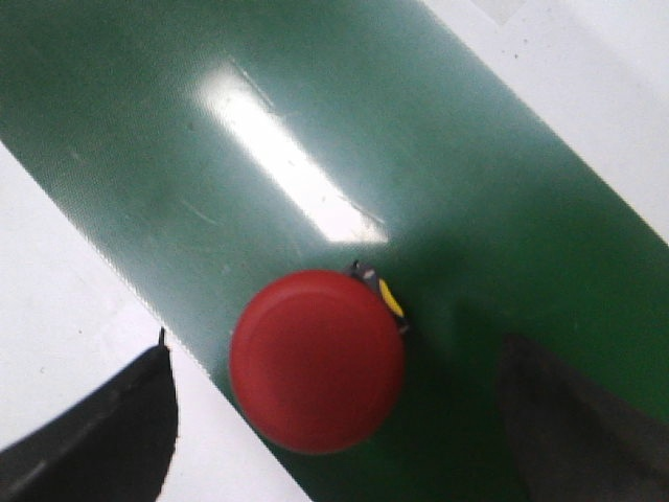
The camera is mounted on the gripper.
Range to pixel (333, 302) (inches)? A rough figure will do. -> 5 inches
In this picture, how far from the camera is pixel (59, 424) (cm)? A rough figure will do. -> 8 centimetres
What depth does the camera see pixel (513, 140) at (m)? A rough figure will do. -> 0.18 metres
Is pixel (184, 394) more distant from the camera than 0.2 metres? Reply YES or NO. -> YES
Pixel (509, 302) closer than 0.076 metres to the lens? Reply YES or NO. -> NO
